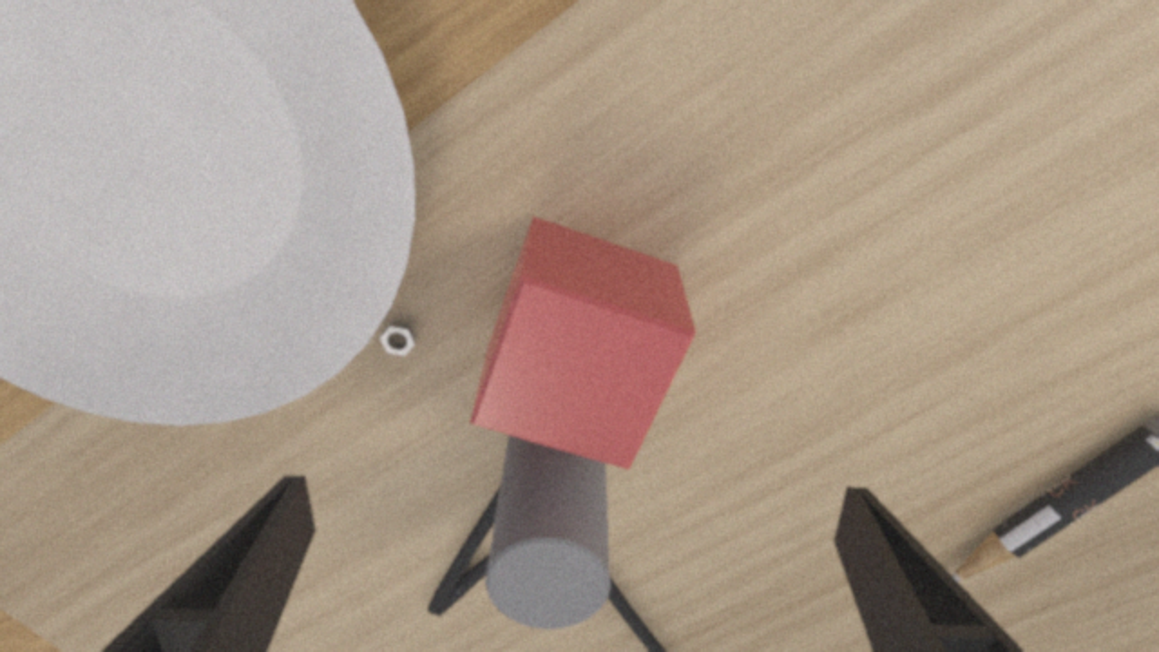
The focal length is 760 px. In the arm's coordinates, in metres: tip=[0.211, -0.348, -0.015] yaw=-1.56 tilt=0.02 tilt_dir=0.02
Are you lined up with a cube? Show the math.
Cube: pixel (584, 345)
Where the gripper would land: (579, 311)
Gap right in the picture ≈ 0.001 m
Gap up in the picture ≈ -0.009 m
Picture right, in the arm's axes = (cos(yaw), sin(yaw)) = (cos(-1.56), sin(-1.56)) = (0.011, -1.000)
Picture up, in the arm's axes = (-sin(yaw), cos(yaw)) = (1.000, 0.011)
Move = gap right × picture right + gap up × picture up = 0.001 × (0.011, -1.000) + (-0.009) × (1.000, 0.011) = (-0.009, -0.001) m
Target = tip + move = (0.211, -0.348) + (-0.009, -0.001) = (0.202, -0.349) m
Distance to move = √((-0.009)² + (-0.001)²) = 0.009 m
Lined up (within 0.02 m)? 0.009 < 0.02, so yes
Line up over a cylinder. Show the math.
Cylinder: pixel (549, 536)
Where the gripper would land: (579, 311)
Gap right in the picture ≈ -0.007 m
Gap up in the picture ≈ -0.057 m
Picture right, in the arm's axes = (cos(yaw), sin(yaw)) = (cos(-1.56), sin(-1.56)) = (0.011, -1.000)
Picture up, in the arm's axes = (-sin(yaw), cos(yaw)) = (1.000, 0.011)
Move = gap right × picture right + gap up × picture up = -0.007 × (0.011, -1.000) + (-0.057) × (1.000, 0.011) = (-0.057, 0.006) m
Target = tip + move = (0.211, -0.348) + (-0.057, 0.006) = (0.154, -0.342) m
Distance to move = √((-0.057)² + 0.006²) = 0.057 m
Lined up to begin with (within 0.02 m)? 0.057 ≥ 0.02, so no
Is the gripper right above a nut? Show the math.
Nut: pixel (395, 345)
Where the gripper would land: (579, 311)
Gap right in the picture ≈ -0.060 m
Gap up in the picture ≈ -0.035 m
Picture right, in the arm's axes = (cos(yaw), sin(yaw)) = (cos(-1.56), sin(-1.56)) = (0.011, -1.000)
Picture up, in the arm's axes = (-sin(yaw), cos(yaw)) = (1.000, 0.011)
Move = gap right × picture right + gap up × picture up = -0.060 × (0.011, -1.000) + (-0.035) × (1.000, 0.011) = (-0.036, 0.060) m
Target = tip + move = (0.211, -0.348) + (-0.036, 0.060) = (0.175, -0.288) m
Distance to move = √((-0.036)² + 0.060²) = 0.070 m
Lined up (within 0.02 m)? 0.070 ≥ 0.02, so no
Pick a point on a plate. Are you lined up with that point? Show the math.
Plate: pixel (194, 201)
Where the gripper would land: (579, 311)
Gap right in the picture ≈ -0.115 m
Gap up in the picture ≈ 0.012 m
Picture right, in the arm's axes = (cos(yaw), sin(yaw)) = (cos(-1.56), sin(-1.56)) = (0.011, -1.000)
Picture up, in the arm's axes = (-sin(yaw), cos(yaw)) = (1.000, 0.011)
Move = gap right × picture right + gap up × picture up = -0.115 × (0.011, -1.000) + 0.012 × (1.000, 0.011) = (0.011, 0.115) m
Target = tip + move = (0.211, -0.348) + (0.011, 0.115) = (0.222, -0.233) m
Distance to move = √(0.011² + 0.115²) = 0.116 m
Lined up (within 0.02 m)? 0.116 ≥ 0.02, so no
